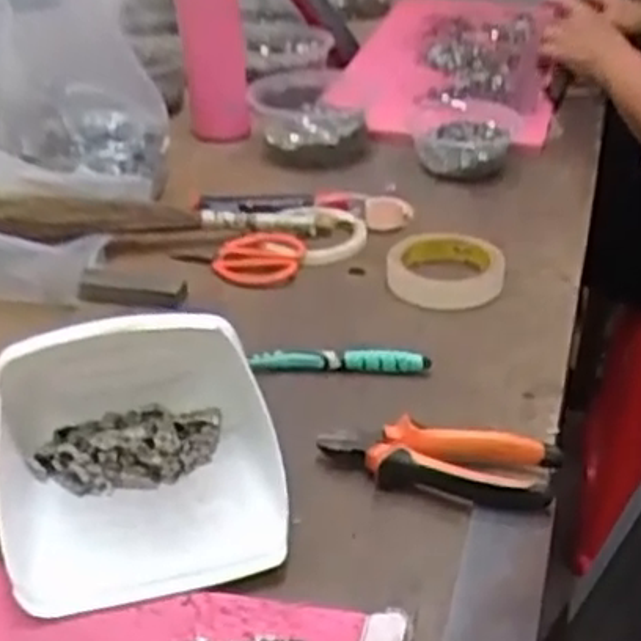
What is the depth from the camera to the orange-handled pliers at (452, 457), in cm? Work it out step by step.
Opposite edges: (316, 440), (551, 479)
True span across the line of sight: about 15.1 cm
Span in pixels = sqrt((551 - 316)^2 + (479 - 440)^2) = 238 px
Focal length: about 970 px
Depth = focal length * true span / span in pixels = 970 * 15.1 / 238 = 61.5 cm
